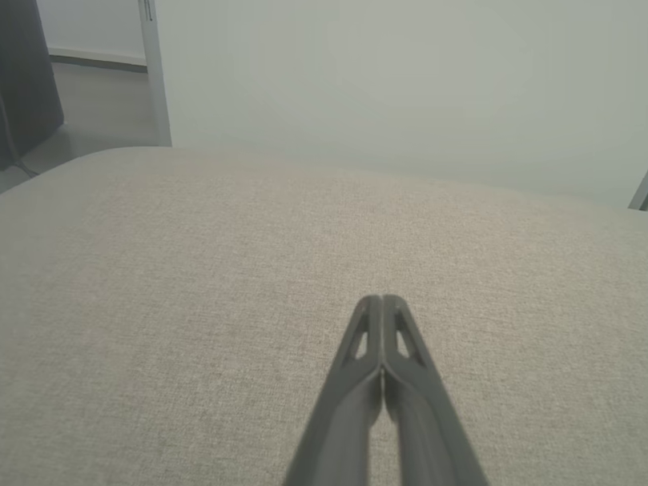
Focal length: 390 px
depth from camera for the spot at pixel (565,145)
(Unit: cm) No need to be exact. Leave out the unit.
70

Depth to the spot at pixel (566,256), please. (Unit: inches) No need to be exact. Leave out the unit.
13

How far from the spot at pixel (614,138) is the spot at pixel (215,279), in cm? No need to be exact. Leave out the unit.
78

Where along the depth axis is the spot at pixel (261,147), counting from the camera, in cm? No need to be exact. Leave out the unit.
80

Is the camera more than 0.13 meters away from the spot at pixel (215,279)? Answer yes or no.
Yes.

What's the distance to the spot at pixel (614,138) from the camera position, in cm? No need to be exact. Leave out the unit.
69

